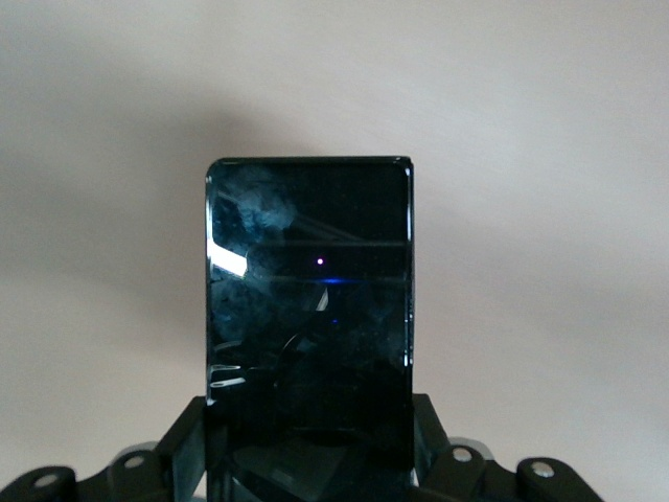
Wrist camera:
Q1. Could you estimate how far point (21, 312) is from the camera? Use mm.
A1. 269 mm

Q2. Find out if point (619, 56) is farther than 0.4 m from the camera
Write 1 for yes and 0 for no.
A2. 0

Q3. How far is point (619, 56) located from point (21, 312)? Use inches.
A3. 16.8 in

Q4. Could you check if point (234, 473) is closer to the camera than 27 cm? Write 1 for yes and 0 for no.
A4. 1

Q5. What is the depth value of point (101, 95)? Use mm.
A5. 232 mm

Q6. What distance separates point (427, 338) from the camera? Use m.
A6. 0.312 m

